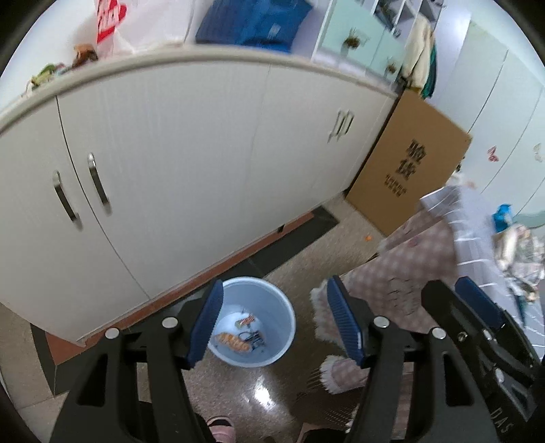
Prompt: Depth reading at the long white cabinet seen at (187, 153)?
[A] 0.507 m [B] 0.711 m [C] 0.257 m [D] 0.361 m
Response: D

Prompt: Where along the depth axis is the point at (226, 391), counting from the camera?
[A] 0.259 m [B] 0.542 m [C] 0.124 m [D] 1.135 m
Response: B

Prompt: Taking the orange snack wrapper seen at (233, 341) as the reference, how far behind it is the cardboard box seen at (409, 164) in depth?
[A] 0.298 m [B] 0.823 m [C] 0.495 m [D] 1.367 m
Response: A

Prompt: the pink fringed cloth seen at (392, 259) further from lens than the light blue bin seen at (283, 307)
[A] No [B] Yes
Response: A

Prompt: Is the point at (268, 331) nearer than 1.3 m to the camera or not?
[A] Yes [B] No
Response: A

